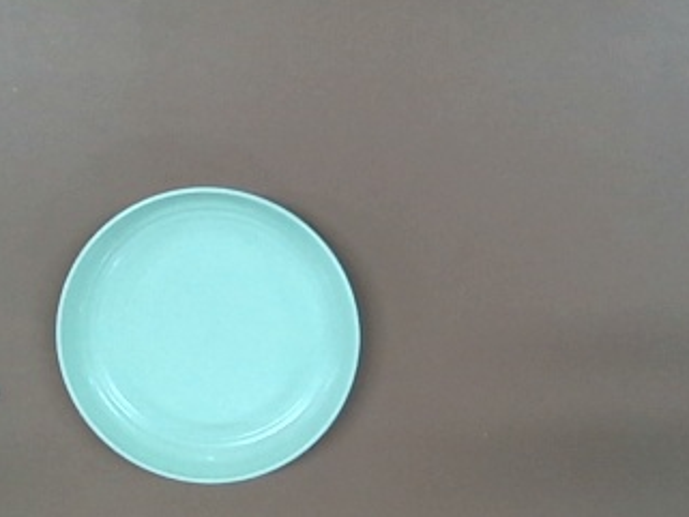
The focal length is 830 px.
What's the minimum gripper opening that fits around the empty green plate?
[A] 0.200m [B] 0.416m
[A] 0.200m
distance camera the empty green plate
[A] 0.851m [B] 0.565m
[B] 0.565m
